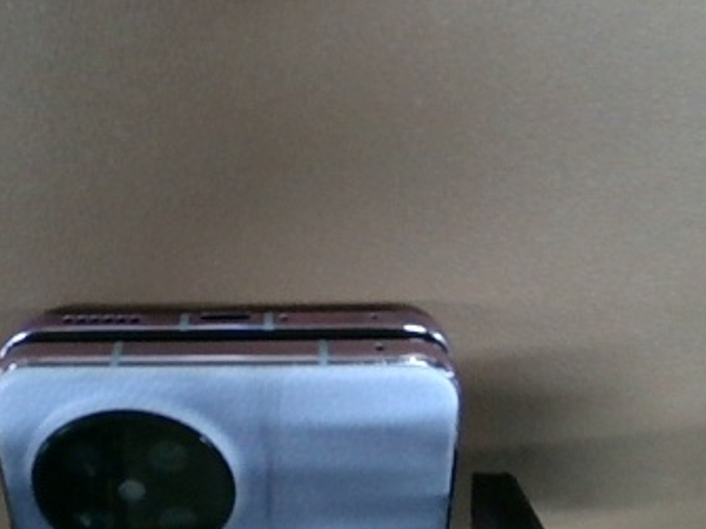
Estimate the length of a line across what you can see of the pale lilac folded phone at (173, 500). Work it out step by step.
Real span ≈ 7.3 cm
Endpoints: (9, 500), (448, 500)
Span in the image = 448 - 9 = 439 px
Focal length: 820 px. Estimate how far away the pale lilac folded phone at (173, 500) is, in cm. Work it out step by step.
Distance from the camera = focal length * real span / span in the image = 820 * 7.3 / 439 = 13.6 cm
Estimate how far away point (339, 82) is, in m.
0.118
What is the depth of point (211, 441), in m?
0.128
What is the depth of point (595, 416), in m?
0.143
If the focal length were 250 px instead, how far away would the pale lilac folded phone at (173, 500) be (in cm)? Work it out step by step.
Distance from the camera = focal length * real span / span in the image = 250 * 7.3 / 439 = 4.2 cm
